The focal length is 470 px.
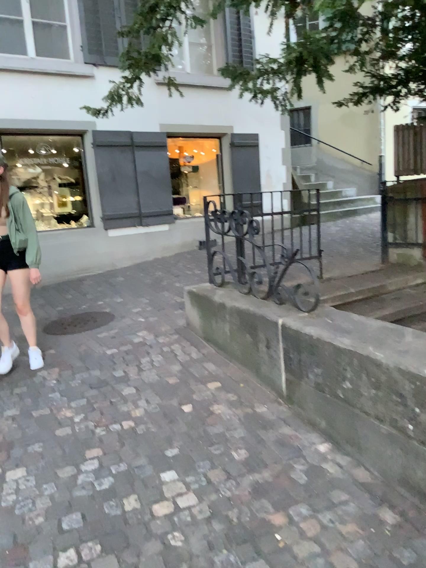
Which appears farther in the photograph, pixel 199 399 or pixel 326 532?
pixel 199 399

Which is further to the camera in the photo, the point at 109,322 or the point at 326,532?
the point at 109,322

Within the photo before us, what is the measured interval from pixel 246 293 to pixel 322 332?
4.08 ft

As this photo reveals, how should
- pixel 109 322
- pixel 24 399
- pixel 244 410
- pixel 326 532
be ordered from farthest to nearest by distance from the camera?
pixel 109 322
pixel 24 399
pixel 244 410
pixel 326 532

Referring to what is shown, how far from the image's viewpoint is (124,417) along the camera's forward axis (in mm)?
2922

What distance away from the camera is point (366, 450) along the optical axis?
2.33 m

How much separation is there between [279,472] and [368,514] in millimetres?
457

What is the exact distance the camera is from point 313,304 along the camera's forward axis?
3246 millimetres

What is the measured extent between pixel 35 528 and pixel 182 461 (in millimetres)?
749

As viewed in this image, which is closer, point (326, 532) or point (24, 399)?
point (326, 532)

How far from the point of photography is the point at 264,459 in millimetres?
2455

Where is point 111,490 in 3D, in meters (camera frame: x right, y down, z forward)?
(-0.48, 1.02, 2.26)

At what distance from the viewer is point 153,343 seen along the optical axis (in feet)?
13.4

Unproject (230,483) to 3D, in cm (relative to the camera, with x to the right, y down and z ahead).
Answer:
(9, 99, 227)

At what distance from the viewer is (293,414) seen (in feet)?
9.46

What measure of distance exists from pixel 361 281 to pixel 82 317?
9.60 ft

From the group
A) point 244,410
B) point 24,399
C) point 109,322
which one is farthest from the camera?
point 109,322

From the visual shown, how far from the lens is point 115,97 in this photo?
2.80m

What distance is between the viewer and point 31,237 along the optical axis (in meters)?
3.55

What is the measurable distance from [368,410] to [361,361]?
0.78ft

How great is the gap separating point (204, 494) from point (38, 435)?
3.80 ft

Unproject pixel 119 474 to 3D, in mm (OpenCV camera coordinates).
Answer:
(-463, 989, 2371)

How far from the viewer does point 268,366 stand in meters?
3.12
